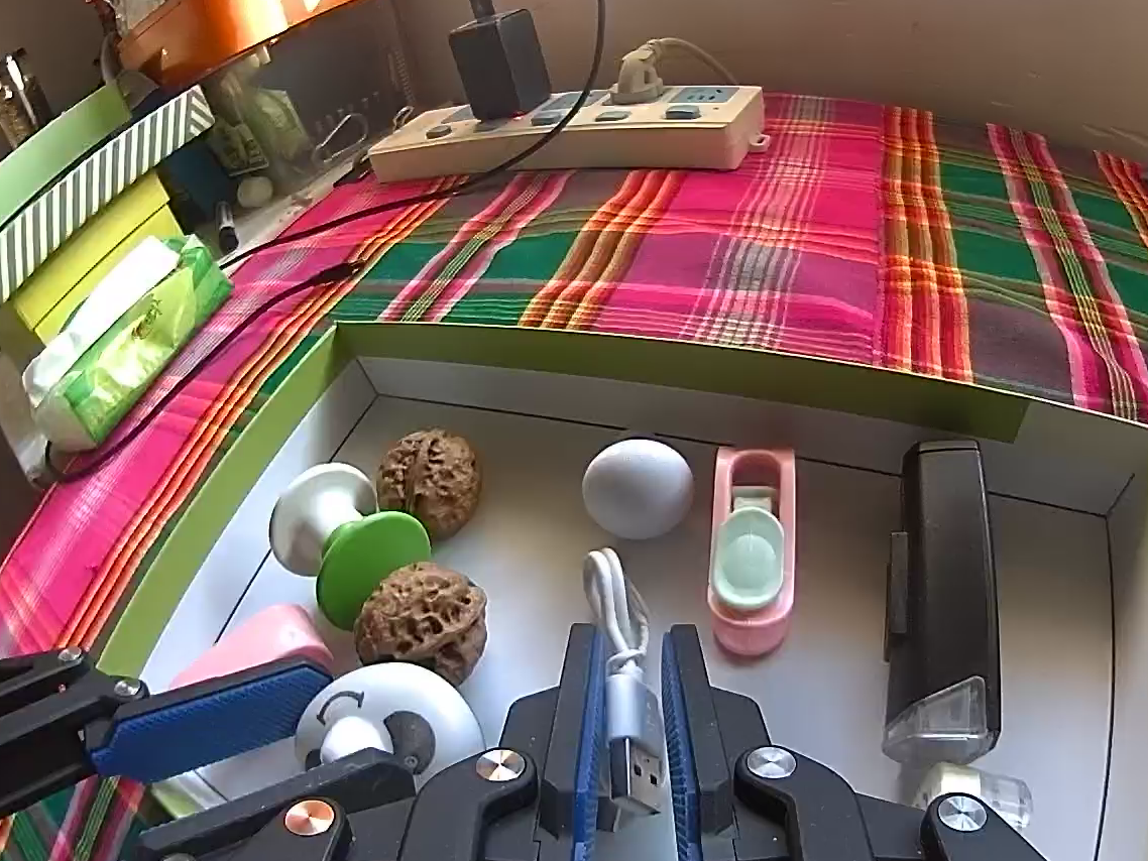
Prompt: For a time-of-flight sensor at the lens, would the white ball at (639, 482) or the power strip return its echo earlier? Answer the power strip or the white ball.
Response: the white ball

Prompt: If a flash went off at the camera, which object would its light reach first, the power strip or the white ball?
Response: the white ball

